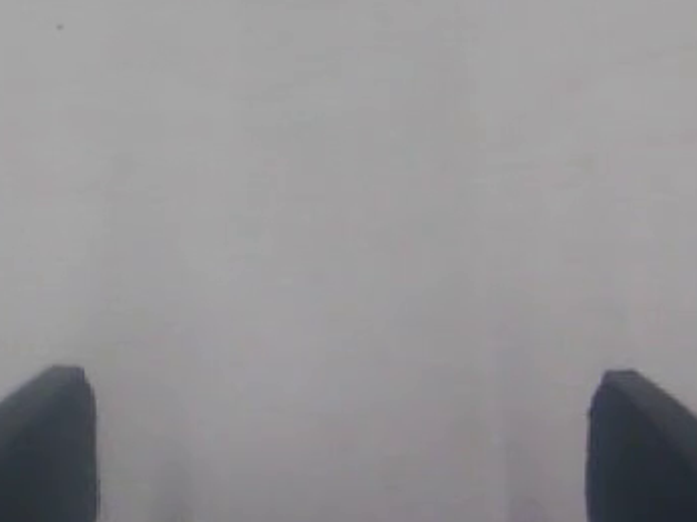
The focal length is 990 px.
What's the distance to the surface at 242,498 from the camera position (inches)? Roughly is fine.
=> ~8 inches
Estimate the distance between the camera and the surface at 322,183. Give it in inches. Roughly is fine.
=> ~9 inches
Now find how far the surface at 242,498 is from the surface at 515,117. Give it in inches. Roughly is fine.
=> ~4 inches
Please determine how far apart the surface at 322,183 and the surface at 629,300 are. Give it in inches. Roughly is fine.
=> ~3 inches
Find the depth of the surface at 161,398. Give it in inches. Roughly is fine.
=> ~8 inches
